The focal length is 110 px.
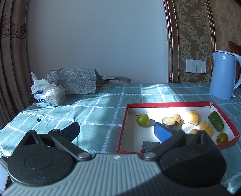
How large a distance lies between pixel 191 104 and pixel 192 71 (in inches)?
17.48

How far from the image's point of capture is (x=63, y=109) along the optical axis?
0.419 metres

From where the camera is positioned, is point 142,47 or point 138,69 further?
point 138,69

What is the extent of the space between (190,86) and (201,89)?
0.071 metres

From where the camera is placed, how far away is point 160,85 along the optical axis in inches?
22.42

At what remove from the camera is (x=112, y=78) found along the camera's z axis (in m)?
0.619

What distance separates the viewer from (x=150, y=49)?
2.197 feet

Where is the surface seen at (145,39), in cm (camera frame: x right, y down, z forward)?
(18.6, -36.6, 65.4)

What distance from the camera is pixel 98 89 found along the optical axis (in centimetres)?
56.4

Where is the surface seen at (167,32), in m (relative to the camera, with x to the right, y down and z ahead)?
(0.307, -0.381, 0.552)

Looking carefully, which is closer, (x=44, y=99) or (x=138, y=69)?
(x=44, y=99)

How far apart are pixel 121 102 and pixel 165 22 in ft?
1.984

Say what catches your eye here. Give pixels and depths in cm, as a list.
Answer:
- red tray [122,128]: 25.2 cm
- cut dark chunk [168,122]: 23.5 cm
- green tomato [142,119]: 27.5 cm

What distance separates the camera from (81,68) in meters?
0.805

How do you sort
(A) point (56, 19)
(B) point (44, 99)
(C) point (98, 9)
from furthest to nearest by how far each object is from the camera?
1. (A) point (56, 19)
2. (C) point (98, 9)
3. (B) point (44, 99)

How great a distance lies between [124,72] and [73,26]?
53.6 centimetres

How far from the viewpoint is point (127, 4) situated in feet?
1.899

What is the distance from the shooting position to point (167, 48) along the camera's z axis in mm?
637
